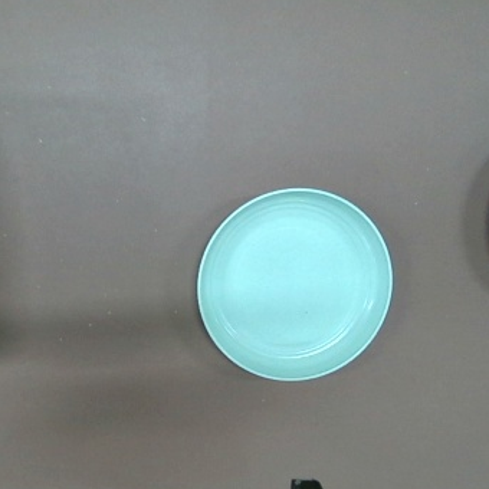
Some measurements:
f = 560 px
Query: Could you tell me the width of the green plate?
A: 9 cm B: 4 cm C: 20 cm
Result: C
